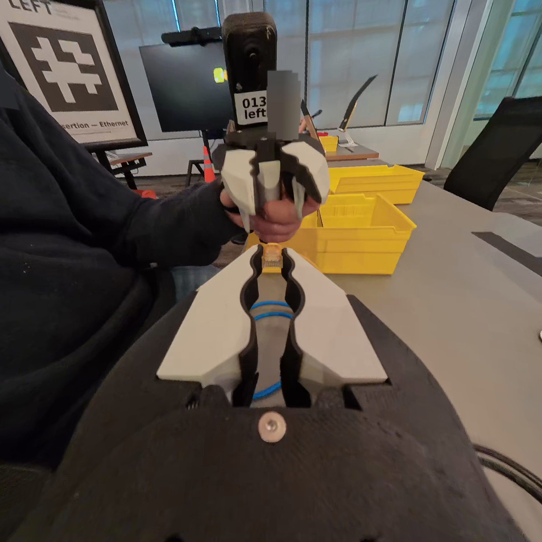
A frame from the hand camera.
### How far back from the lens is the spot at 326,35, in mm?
The depth is 3751 mm.

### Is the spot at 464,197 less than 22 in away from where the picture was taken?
No.

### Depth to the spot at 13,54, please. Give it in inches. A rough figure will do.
I'd say 19 in.

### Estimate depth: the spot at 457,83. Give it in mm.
Roughly 3758 mm.

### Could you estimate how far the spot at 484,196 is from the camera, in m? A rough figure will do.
1.00 m.

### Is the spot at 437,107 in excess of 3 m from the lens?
Yes.

